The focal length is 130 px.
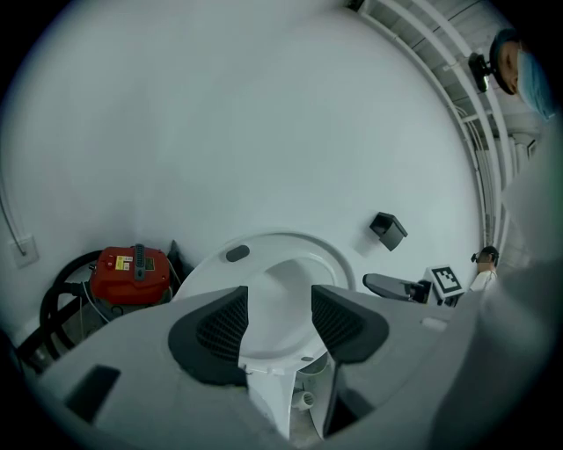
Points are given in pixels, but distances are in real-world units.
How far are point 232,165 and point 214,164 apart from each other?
0.280 feet

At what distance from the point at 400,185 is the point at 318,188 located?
51.3 centimetres

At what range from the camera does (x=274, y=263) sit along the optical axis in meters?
0.271

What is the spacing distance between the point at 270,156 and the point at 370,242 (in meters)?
0.676

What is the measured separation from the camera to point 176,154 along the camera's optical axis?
1.604ft

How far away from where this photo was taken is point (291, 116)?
49.3cm

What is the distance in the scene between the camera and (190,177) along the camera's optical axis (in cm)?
52.2

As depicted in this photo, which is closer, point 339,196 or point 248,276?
point 248,276

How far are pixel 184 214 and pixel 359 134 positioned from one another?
93.2 centimetres

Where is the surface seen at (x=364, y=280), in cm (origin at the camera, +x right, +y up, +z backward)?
(12.3, -8.6, -16.9)

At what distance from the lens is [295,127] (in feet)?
1.660

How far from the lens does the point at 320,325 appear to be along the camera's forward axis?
8.1 cm

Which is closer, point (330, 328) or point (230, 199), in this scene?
point (330, 328)

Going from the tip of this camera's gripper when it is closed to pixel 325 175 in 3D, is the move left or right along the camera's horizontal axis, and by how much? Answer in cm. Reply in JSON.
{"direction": "right", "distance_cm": 19.0}

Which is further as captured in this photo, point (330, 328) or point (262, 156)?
point (262, 156)

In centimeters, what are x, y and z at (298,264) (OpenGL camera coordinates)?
(3.7, -9.2, -28.0)

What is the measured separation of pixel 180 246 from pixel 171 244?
0.066 meters

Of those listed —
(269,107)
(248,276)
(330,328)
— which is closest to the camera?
(330,328)

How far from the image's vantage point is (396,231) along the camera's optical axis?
53.3 centimetres

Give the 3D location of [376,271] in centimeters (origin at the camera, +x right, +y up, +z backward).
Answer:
(58.4, -30.0, -69.7)

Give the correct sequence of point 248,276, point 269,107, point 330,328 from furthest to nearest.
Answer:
point 269,107, point 248,276, point 330,328

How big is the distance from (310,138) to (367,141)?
0.987 feet

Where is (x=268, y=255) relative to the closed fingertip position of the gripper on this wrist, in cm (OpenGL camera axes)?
(-3.4, -1.3, -15.6)

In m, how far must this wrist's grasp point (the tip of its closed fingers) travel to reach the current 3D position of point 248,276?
0.176

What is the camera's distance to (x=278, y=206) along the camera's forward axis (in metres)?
0.579

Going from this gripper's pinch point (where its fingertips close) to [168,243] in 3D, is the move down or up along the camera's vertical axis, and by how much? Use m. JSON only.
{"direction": "down", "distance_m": 0.054}

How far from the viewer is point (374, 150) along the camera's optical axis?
54.3 cm
